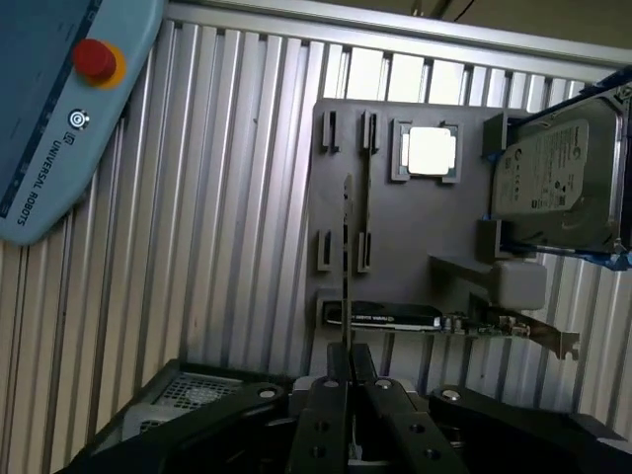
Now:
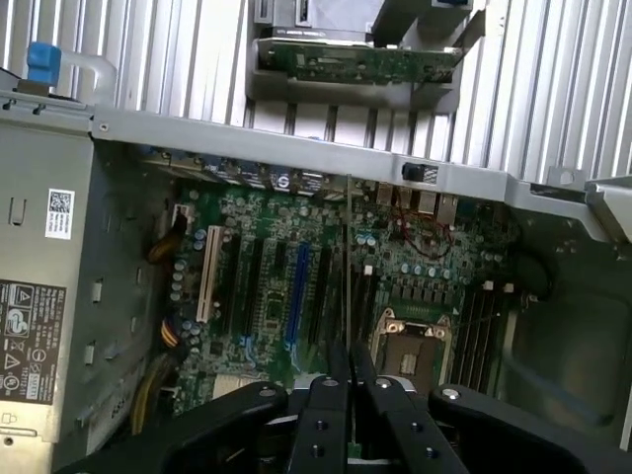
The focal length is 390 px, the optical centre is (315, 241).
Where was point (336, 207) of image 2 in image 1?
hidden
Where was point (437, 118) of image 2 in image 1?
[495, 335]
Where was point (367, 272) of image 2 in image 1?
out of view
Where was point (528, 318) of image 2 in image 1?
out of view
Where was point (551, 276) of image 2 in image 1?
out of view
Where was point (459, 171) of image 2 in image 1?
out of view
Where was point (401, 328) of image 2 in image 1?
out of view
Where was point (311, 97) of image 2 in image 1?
hidden
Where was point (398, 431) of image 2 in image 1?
on the gripper
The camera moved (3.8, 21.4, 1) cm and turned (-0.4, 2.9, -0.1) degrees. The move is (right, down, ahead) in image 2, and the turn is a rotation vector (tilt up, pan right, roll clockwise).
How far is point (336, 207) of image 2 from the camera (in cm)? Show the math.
Match in image 1: hidden, so can't triangulate
Depth by eye: about 36.1 cm
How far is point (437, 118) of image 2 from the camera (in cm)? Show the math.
Match in image 1: (495, 335)
Lens distortion: small
Without the rotation = (495, 335) rotated by (0.4, -2.9, 0.1) degrees = (471, 330)
Shift in y = 330 - 118 = 212 px
Pixels from centre = 330 - 241 = 89 px
Depth = (focal length * move down - pixels from centre * move ahead) / shift = (390 * 21.4 - 89 * 1) / 212 = (8346 - 89) / 212 = 8257 / 212 = 38.9 cm
